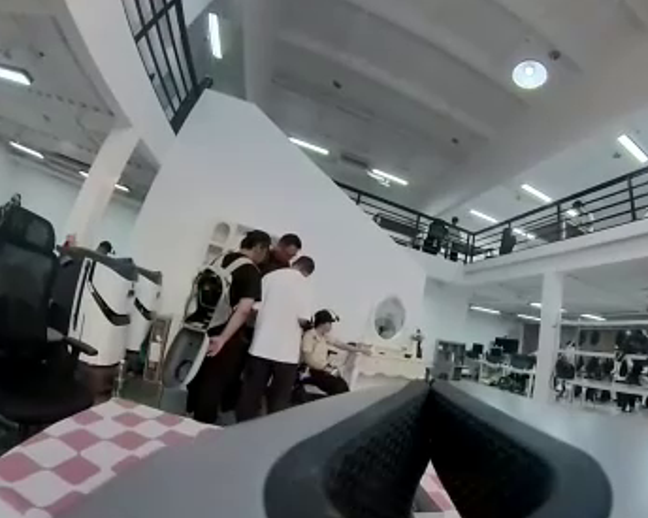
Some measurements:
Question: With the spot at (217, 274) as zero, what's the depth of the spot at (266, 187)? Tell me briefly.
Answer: It's 1.78 meters farther away.

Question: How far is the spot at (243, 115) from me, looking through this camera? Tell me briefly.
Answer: About 4.04 meters.

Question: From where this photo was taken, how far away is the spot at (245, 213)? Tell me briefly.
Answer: Looks like 3.77 meters.

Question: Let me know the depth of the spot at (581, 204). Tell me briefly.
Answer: Approximately 3.17 meters.

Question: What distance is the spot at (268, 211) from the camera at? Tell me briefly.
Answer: Depth: 3.80 meters.

